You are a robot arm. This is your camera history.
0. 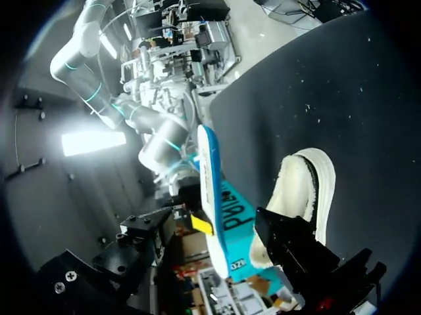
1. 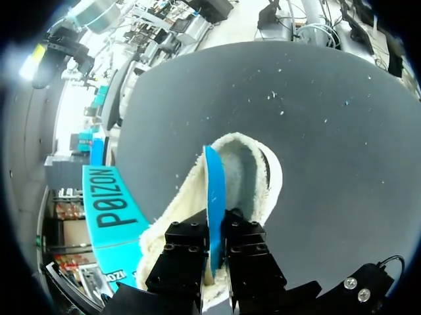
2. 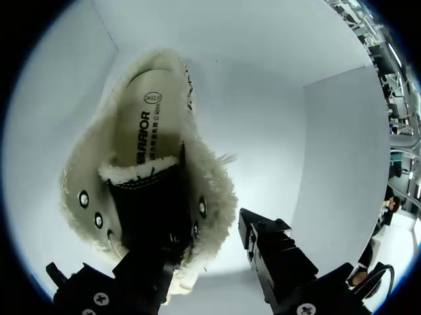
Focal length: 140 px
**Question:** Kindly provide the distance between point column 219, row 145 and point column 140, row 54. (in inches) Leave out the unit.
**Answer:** 5.7

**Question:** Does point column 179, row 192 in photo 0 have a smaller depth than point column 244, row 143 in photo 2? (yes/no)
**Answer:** no

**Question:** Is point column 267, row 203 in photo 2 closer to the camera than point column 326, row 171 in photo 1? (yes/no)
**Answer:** no

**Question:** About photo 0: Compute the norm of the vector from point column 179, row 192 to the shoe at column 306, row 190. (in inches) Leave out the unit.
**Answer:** 8.6

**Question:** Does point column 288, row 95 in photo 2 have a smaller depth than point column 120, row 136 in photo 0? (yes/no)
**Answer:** yes

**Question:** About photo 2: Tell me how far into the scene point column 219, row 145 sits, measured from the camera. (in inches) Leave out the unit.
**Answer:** 5.7

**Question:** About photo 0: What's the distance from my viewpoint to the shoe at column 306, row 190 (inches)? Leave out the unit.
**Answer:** 5.4

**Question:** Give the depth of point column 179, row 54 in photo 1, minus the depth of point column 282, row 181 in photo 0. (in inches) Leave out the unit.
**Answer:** 49.0

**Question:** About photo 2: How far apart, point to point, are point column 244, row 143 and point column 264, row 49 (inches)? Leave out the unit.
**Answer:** 4.7

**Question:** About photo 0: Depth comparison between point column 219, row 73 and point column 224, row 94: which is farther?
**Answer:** point column 219, row 73

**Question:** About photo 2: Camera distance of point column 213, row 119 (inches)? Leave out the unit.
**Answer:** 5.5

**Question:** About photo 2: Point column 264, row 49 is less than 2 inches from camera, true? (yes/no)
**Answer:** no

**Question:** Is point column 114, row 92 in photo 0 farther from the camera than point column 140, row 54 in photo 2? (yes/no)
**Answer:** yes

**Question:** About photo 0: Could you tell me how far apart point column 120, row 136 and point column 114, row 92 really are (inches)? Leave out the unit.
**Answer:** 82.3

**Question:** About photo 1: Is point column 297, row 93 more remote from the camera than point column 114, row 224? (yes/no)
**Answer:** no

